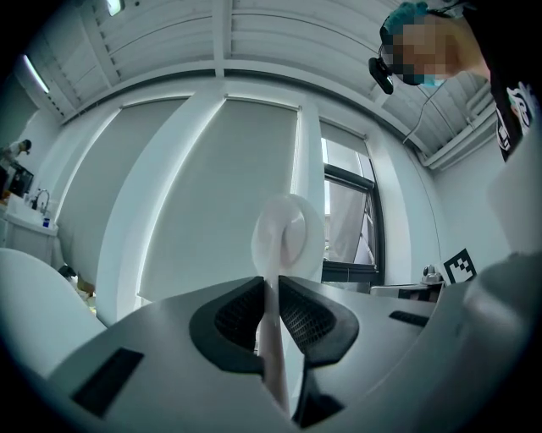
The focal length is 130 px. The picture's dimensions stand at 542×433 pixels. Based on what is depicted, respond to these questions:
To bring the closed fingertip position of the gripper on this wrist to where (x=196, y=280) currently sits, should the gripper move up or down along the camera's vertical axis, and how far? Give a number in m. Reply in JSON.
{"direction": "down", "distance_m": 0.287}

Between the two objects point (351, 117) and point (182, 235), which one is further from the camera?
point (351, 117)

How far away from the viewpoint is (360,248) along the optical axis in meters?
1.051

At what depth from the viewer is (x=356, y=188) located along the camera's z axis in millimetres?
1102

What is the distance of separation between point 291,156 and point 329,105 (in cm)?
83.5

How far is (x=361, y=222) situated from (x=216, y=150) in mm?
1424

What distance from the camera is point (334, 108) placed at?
101.8cm

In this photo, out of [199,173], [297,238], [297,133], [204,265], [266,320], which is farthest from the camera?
[297,133]

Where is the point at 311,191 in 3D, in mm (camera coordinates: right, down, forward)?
(194, -116, 597)

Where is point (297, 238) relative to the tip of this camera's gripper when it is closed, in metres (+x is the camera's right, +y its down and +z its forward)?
(0.019, -0.030, 0.018)

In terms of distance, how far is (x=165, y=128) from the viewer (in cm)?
62.0

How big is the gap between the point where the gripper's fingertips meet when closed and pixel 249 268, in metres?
0.583

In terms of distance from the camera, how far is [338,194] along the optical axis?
1139 millimetres

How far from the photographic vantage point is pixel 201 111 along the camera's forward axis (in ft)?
2.555

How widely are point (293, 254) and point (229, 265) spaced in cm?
59.5

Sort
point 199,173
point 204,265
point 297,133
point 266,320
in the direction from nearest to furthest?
point 266,320, point 204,265, point 199,173, point 297,133

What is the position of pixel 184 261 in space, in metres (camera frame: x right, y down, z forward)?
(-0.466, 0.249, 0.588)

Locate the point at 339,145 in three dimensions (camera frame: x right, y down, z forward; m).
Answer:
(0.755, -0.776, 1.220)

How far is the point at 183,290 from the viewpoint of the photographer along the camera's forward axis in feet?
1.784

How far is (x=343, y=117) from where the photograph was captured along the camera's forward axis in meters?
1.083

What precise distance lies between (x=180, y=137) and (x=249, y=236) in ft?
2.667

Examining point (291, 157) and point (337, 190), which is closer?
point (291, 157)

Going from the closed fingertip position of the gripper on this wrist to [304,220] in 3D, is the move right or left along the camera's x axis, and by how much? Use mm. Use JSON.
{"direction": "right", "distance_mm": 29}

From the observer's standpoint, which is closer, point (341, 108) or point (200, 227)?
point (200, 227)

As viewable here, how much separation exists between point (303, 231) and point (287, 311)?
3.06 inches

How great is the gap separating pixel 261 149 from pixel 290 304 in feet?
3.136

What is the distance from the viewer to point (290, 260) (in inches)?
4.86
